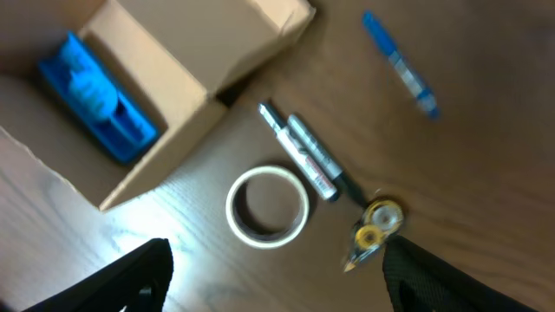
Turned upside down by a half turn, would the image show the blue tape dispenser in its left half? No.
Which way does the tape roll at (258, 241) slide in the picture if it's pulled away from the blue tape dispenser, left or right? Right.
